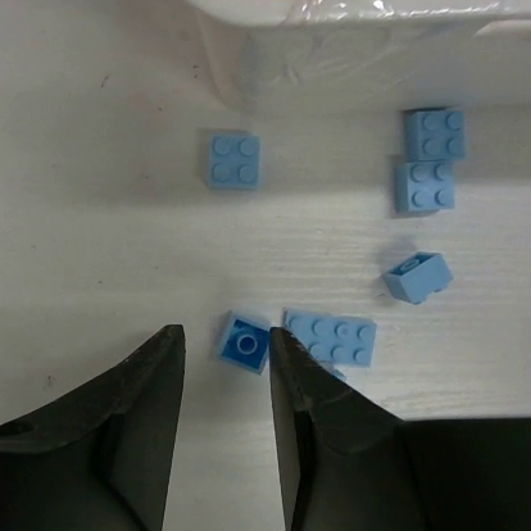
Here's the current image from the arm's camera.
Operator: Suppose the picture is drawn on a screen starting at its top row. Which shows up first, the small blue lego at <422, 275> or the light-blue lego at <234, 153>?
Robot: the light-blue lego
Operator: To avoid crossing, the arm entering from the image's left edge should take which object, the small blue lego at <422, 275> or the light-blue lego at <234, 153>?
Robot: the light-blue lego
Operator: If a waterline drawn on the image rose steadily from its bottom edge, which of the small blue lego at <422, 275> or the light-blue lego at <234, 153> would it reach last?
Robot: the light-blue lego
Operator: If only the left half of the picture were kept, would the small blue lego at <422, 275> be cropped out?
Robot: yes
